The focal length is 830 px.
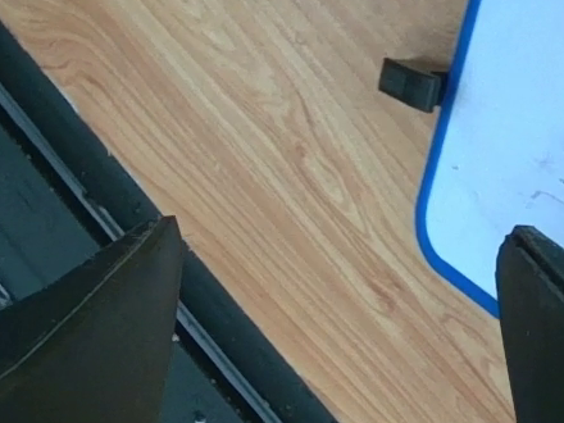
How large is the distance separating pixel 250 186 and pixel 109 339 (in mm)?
260

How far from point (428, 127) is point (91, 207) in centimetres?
17.6

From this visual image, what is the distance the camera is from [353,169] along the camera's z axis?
0.347m

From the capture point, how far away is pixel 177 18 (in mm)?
362

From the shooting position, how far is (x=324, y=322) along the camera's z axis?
14.61 inches

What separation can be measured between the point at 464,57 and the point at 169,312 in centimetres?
18.2

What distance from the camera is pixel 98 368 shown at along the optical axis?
0.346 ft

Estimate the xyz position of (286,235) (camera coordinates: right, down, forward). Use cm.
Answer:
(0.3, 1.0, 36.8)

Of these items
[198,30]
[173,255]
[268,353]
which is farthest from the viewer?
[268,353]

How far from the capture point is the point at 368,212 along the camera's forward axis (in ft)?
1.145

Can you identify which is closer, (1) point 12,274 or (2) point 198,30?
(2) point 198,30

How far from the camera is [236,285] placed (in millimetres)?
385

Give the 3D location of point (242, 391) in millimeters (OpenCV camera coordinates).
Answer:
(-17, 84, 400)

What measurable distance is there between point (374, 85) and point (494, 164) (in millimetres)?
68

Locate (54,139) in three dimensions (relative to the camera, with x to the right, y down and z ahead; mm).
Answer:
(-110, -36, 411)

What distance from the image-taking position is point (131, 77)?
14.97 inches

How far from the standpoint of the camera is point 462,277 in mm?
301

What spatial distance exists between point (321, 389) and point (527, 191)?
148mm

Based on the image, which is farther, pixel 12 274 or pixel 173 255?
pixel 12 274

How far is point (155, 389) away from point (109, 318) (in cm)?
2.8

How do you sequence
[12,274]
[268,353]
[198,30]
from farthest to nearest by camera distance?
1. [12,274]
2. [268,353]
3. [198,30]

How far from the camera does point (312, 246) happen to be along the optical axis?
36.4 centimetres
